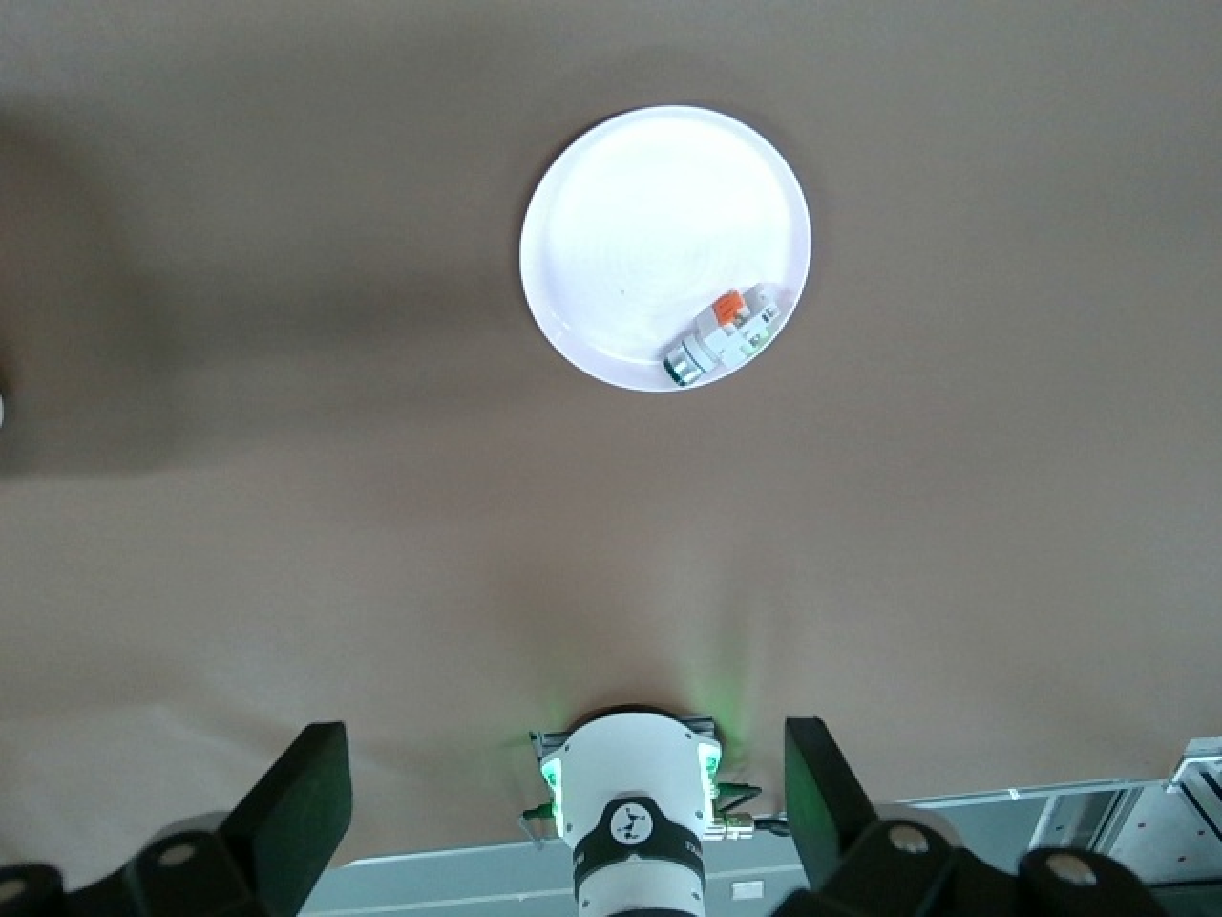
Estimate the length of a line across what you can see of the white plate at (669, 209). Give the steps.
Actual size ≈ 18.2 cm
Edges: (542, 328), (777, 154)
Apparent size = √((777 - 542)² + (328 - 154)²) = 292 px
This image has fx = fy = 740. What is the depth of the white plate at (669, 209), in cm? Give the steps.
Distance = focal length × actual size / apparent size = 740 × 18.2 / 292 = 46.1 cm
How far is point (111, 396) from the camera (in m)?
0.52
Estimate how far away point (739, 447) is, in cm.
57.2
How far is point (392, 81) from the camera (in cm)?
41.9
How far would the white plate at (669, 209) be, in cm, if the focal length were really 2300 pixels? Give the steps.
Distance = focal length × actual size / apparent size = 2300 × 18.2 / 292 = 143.4 cm
